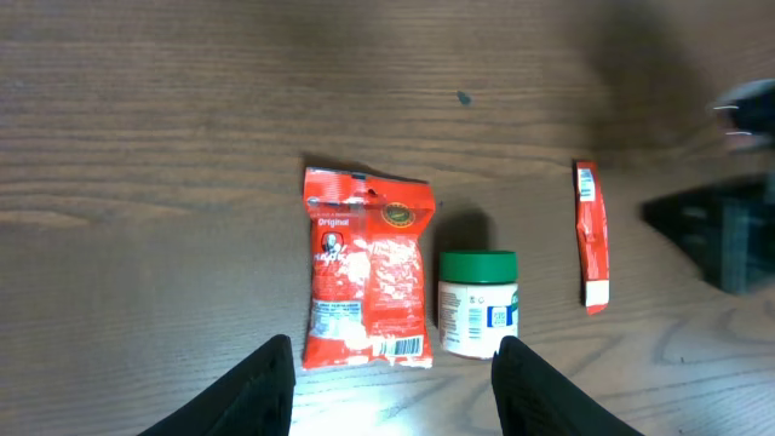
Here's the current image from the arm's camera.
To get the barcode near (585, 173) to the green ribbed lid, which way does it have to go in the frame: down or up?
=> down
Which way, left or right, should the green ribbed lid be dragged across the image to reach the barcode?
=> right
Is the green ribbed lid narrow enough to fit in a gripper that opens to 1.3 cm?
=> nope
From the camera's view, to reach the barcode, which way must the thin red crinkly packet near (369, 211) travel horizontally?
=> right
